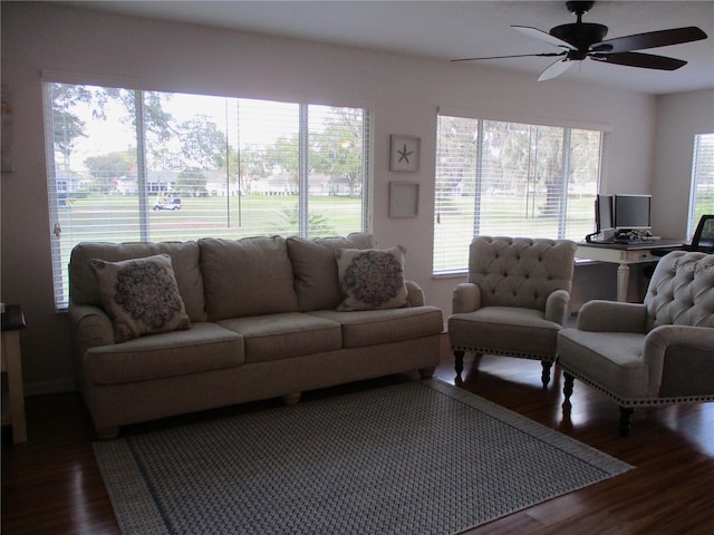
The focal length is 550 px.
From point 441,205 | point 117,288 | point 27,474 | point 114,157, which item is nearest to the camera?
point 27,474

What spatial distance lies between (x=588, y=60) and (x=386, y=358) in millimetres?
3133

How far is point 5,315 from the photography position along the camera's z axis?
2811 mm

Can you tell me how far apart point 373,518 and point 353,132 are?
311cm

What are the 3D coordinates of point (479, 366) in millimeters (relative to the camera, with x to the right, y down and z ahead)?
(903, 730, 4051)

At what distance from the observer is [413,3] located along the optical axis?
10.7 ft

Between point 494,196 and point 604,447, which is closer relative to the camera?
point 604,447

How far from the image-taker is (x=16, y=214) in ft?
10.9

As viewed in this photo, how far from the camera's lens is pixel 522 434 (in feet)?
9.55

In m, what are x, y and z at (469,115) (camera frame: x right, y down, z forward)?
(1.01, -1.37, 4.92)

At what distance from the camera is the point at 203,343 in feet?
9.50

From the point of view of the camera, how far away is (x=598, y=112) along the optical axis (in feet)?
19.1

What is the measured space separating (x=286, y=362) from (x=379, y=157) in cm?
210

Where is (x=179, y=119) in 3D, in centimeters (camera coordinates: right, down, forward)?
(-122, -101, 375)

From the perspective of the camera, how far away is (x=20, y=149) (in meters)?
3.28

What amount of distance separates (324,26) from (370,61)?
2.44ft

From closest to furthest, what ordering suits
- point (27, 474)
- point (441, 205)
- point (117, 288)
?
point (27, 474) < point (117, 288) < point (441, 205)

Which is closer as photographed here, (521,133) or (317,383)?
(317,383)

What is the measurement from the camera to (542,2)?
10.5ft

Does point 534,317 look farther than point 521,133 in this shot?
No

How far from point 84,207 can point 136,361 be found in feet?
4.42

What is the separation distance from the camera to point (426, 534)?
2051 mm

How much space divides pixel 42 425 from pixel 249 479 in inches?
54.3
